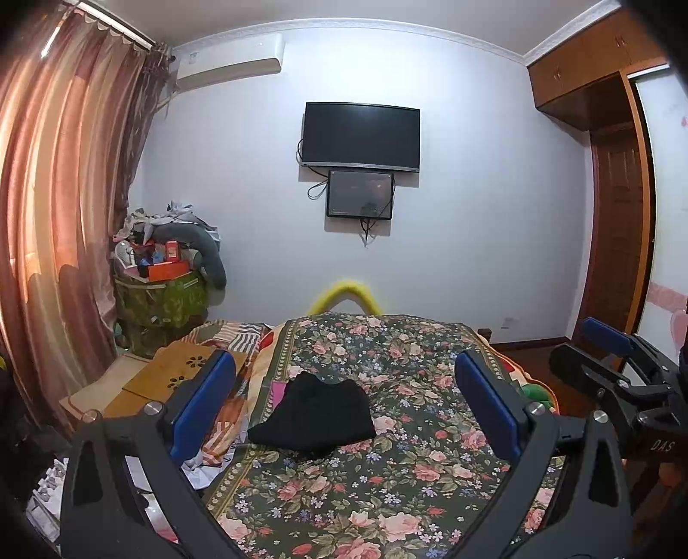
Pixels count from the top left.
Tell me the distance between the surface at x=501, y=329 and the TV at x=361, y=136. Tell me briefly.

approx 1.77 metres

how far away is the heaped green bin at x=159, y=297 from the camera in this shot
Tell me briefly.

Maybe 1.27 metres.

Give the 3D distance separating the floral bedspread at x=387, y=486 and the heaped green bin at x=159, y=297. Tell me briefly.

Around 1.52 metres.

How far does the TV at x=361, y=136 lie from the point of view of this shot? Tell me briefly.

It's 1.45 metres away.

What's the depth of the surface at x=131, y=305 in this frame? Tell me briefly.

About 1.28 metres from the camera.

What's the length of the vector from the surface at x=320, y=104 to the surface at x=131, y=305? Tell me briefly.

1.77 metres or so.

